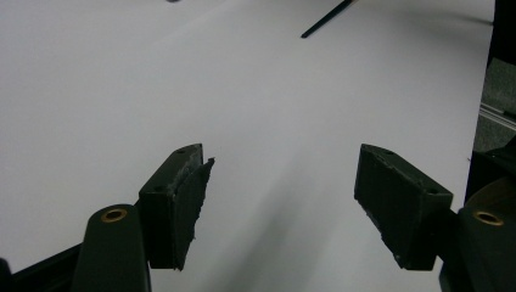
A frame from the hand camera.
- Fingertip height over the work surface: 6.4 cm
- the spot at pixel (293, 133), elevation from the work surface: 0.0 cm
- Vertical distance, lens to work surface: 16.1 cm
